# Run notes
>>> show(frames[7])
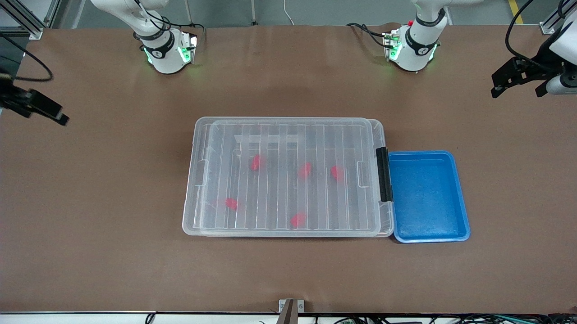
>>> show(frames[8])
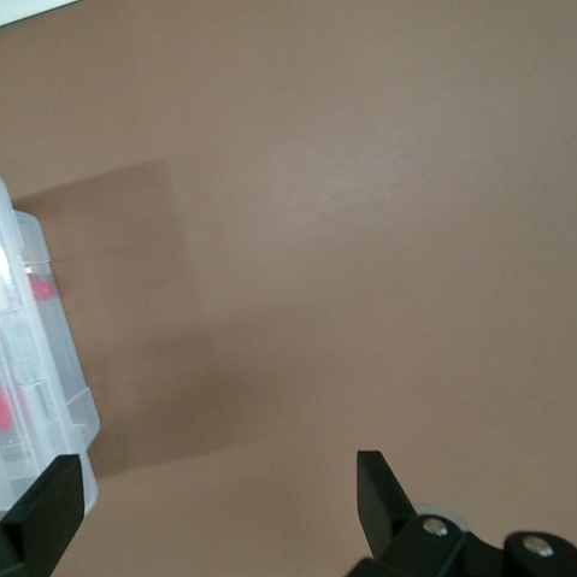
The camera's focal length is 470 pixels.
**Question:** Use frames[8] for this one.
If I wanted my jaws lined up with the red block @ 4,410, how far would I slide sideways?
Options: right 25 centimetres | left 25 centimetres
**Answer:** left 25 centimetres

